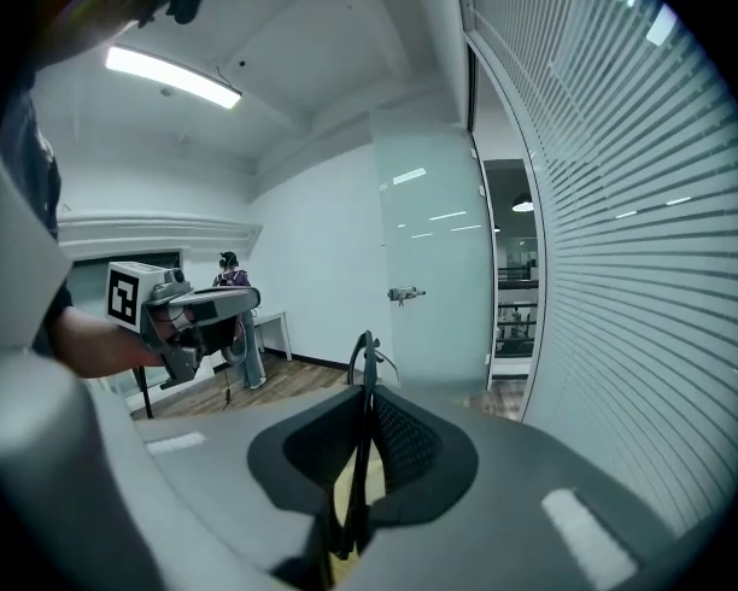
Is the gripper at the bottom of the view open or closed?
It looks closed, or very nearly so, with its two dark fingers meeting at the tips.
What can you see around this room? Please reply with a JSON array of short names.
["ceiling light", "window blinds", "glass door", "door handle", "person in the background", "arm holding a device", "black and white square marker", "white table", "wood-look floor", "white wall", "gripper fingers"]
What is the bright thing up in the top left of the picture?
It is a long rectangular ceiling light that is switched on.
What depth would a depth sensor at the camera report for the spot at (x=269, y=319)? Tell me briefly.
7.2 feet, roughly.
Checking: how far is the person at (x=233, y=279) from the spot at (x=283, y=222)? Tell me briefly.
Close to 3.2 feet.
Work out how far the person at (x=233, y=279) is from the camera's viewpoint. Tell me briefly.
5.7 feet or so.
